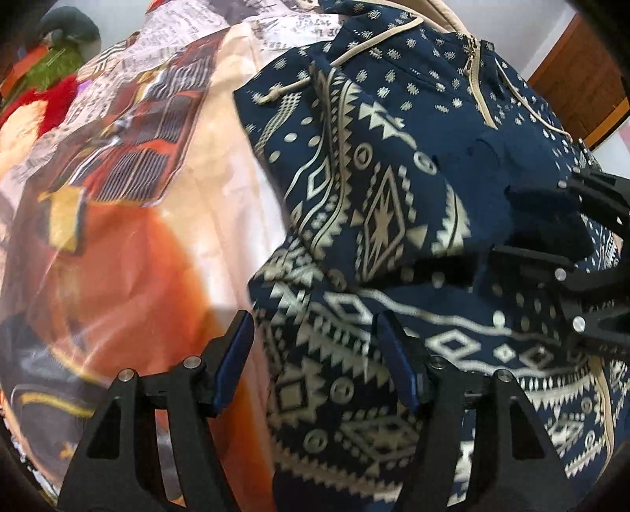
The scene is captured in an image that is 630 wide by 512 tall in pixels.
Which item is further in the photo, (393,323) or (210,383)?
(393,323)

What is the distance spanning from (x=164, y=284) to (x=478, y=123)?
27.4 centimetres

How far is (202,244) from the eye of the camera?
5.25 inches

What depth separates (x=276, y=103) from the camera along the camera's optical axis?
0.16 metres

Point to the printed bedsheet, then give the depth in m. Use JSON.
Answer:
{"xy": [130, 244], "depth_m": 0.102}

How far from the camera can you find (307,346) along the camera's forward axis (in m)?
0.11

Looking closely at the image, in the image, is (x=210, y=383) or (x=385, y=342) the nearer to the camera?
(x=210, y=383)

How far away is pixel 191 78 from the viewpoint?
14.8 centimetres

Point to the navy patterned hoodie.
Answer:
(393, 220)

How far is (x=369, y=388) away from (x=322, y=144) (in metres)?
0.14

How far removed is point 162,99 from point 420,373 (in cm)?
23.9

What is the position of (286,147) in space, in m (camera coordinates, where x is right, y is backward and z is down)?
(-0.020, -0.148, -0.070)

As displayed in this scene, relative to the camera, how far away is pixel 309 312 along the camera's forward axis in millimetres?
119

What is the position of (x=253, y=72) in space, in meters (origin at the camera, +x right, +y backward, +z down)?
(-0.056, -0.167, -0.163)

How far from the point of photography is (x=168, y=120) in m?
0.14

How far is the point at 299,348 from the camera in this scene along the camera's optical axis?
11.2 cm

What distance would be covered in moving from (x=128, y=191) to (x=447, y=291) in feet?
0.62

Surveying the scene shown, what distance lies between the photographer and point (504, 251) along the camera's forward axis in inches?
3.94

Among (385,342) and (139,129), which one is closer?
(385,342)
